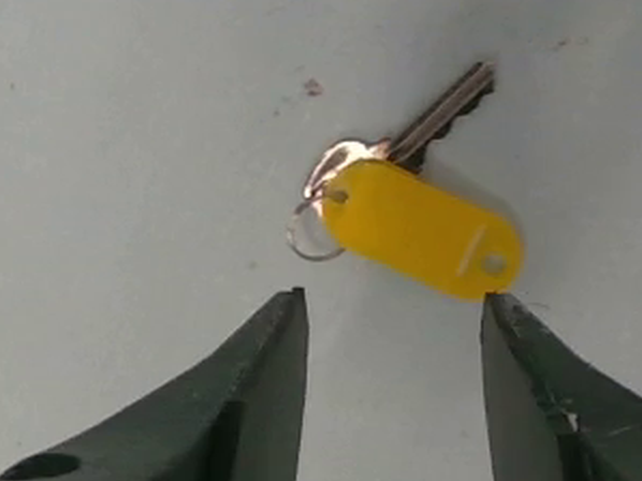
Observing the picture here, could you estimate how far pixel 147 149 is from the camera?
20.9cm

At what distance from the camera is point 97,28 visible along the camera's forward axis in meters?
0.203

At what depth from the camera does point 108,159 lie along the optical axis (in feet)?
0.696

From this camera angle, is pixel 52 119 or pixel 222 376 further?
pixel 52 119

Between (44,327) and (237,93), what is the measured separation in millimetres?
83

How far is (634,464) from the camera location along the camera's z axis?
73 mm

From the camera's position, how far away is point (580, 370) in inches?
4.02

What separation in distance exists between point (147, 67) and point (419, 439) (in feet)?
0.378

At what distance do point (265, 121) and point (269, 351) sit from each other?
10.0 centimetres

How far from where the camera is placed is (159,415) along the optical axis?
93 millimetres

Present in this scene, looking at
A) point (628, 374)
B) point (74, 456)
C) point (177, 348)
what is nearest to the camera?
point (74, 456)

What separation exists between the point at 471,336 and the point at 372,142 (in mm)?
54

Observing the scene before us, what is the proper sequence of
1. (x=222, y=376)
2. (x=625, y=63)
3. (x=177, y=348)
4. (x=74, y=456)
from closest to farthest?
(x=74, y=456) < (x=222, y=376) < (x=625, y=63) < (x=177, y=348)

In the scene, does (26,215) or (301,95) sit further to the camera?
(26,215)

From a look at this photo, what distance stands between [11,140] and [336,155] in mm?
82

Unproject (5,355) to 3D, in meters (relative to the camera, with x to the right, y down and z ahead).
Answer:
(-0.084, 0.031, 0.234)

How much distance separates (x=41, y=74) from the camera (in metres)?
0.209

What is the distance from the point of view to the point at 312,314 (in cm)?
21.4

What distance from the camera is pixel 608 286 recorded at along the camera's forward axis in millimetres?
197

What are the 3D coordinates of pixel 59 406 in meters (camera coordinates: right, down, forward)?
(-0.070, 0.045, 0.235)

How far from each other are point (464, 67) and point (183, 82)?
67 millimetres

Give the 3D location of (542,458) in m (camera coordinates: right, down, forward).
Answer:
(0.023, 0.022, 0.085)
